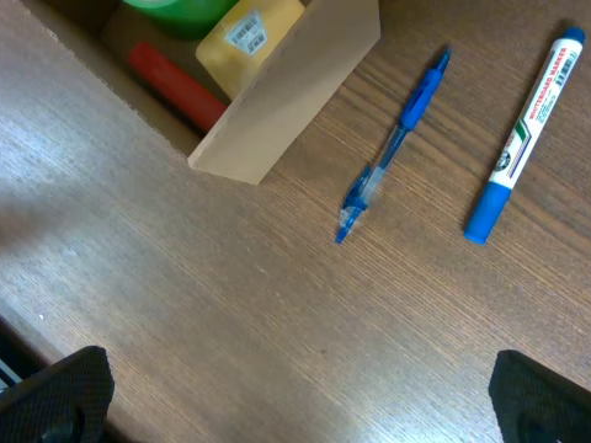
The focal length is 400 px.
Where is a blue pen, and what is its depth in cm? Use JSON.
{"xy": [360, 196], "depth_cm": 27.0}
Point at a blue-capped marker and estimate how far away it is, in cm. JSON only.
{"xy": [568, 47], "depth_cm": 23.5}
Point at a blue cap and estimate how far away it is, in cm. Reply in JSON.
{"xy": [496, 192], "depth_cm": 24.5}
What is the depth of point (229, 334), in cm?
29.9
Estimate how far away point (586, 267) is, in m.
0.24
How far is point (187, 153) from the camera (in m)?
0.20
